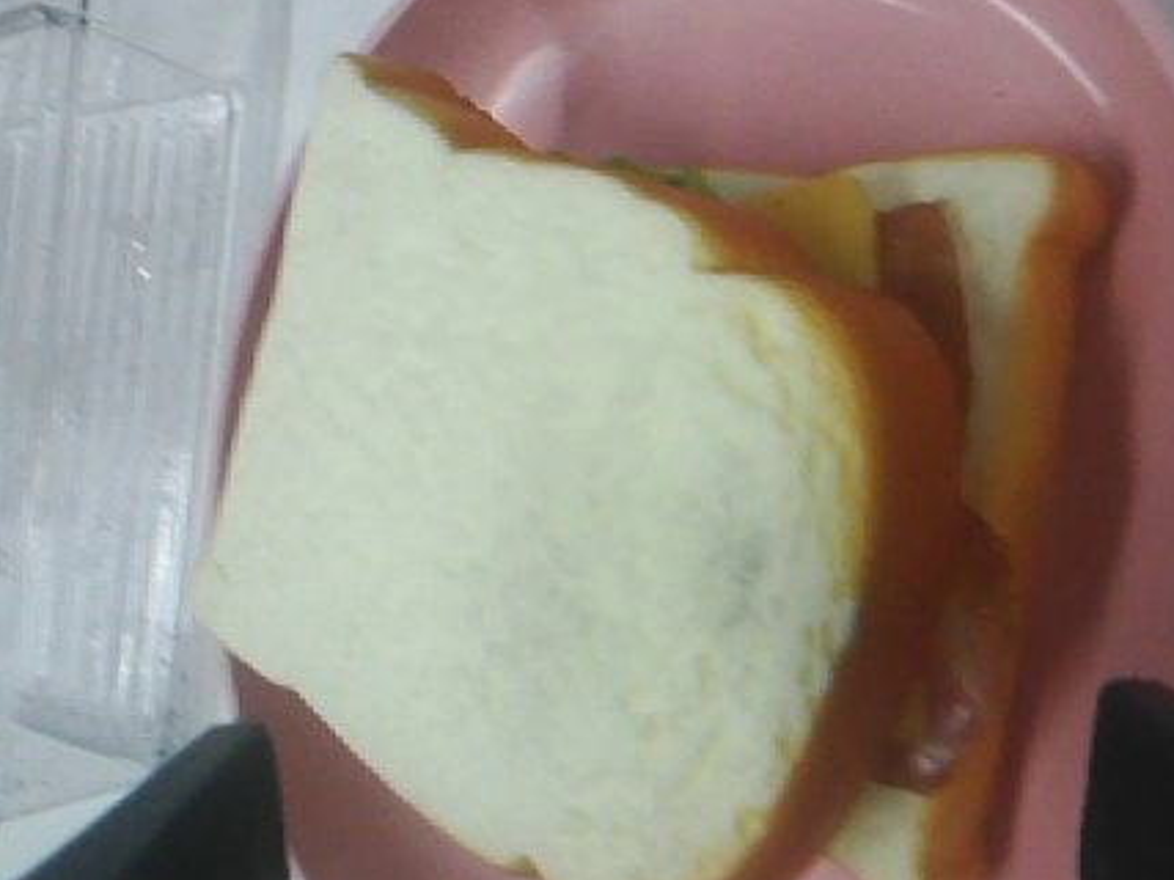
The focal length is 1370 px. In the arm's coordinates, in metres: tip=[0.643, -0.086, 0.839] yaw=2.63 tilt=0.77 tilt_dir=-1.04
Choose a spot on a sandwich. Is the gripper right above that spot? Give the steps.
Sandwich: at (576, 576)
Going straight down, the gripper lands at: (1077, 668)
Offset right in the picture ~ -0.053 m
Offset up in the picture ~ 0.013 m
Picture right, in the arm's axes = (cos(yaw), sin(yaw)) = (cos(2.63), sin(2.63)) = (-0.872, 0.490)
Picture up, in the arm's axes = (-sin(yaw), cos(yaw)) = (-0.490, -0.872)
Move = offset right * picture right + offset up * picture up = -0.053 * (-0.872, 0.490) + 0.013 * (-0.490, -0.872) = (0.040, -0.037) m
Goal = tip + move = (0.643, -0.086) + (0.040, -0.037) = (0.683, -0.123) m
Distance to move = sqrt(0.040**2 + (-0.037)**2) = 0.054 m
Lined up (within 0.02 m)? 0.054 >= 0.02, so no
